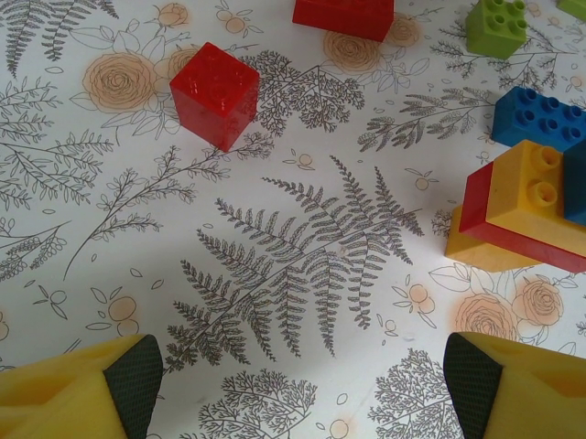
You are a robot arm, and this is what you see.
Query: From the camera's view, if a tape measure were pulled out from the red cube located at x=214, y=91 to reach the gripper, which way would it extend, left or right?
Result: right
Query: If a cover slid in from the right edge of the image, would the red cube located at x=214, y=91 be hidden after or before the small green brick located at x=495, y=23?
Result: after
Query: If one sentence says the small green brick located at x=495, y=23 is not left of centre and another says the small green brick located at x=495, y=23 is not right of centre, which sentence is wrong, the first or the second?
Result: the second
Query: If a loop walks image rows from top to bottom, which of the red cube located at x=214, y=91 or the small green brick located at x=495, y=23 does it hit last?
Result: the red cube
